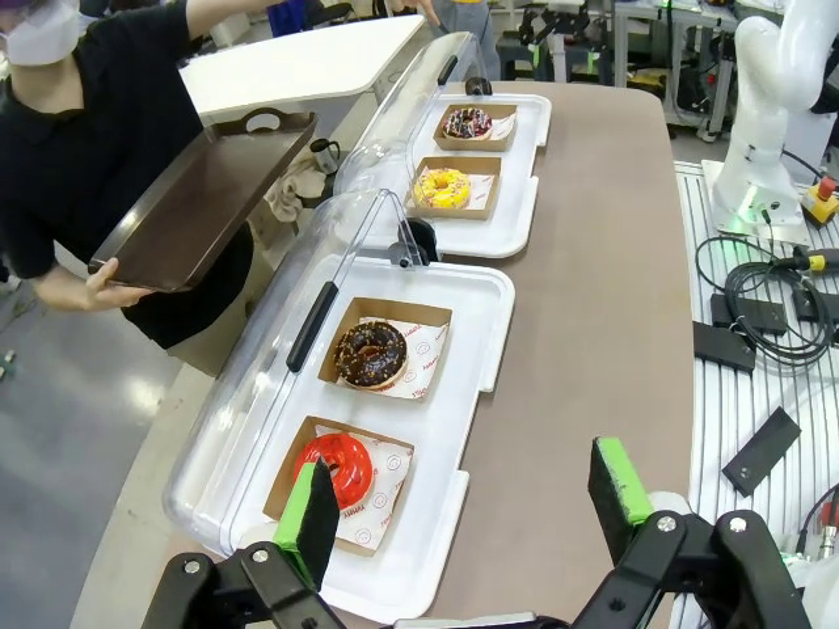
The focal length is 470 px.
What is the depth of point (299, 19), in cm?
292.9
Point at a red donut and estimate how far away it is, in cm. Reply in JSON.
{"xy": [345, 455], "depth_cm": 50.5}
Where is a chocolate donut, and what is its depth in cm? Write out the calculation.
Pixel: (371, 354)
Endpoints: (334, 355), (405, 355)
Apparent size = 405 - 334 = 71 px
True size ~ 9.0 cm
Depth = focal length * true size / apparent size = 470 * 9.0 / 71 = 59.6 cm
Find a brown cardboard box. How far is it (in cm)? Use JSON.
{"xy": [496, 112], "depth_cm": 87.3}
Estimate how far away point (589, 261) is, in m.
0.643
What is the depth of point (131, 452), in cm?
158.2
